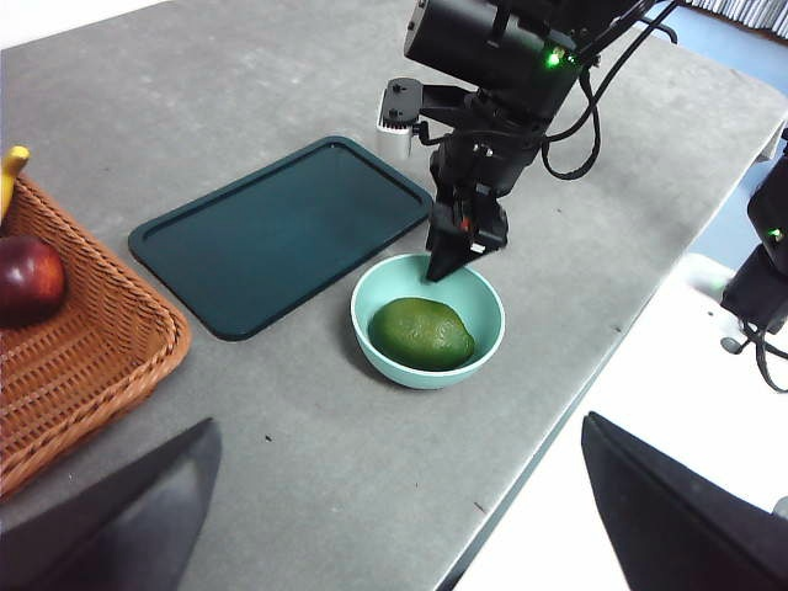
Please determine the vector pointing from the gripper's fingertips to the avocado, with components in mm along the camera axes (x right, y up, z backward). (13, 0, -310)
